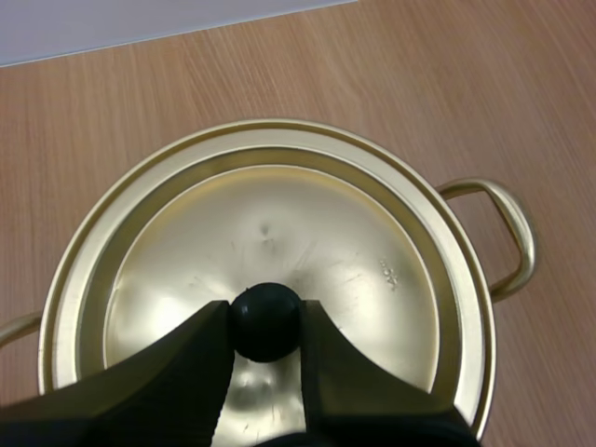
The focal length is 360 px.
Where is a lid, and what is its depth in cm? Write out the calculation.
Pixel: (301, 205)
Edges: (69, 246), (485, 287)
Size in the image = √((485 − 69)² + (287 − 246)²) = 418 px
Actual size ≈ 17.1 cm
Depth = focal length × actual size / size in the image = 360 × 17.1 / 418 = 14.7 cm
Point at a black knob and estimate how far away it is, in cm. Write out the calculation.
Pixel: (265, 311)
Edges: (264, 283), (264, 361)
Size in the image = 361 − 283 = 78 px
Actual size ≈ 2.6 cm
Depth = focal length × actual size / size in the image = 360 × 2.6 / 78 = 12.0 cm
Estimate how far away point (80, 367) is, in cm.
13.7
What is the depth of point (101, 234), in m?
0.15
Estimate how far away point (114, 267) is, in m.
0.15
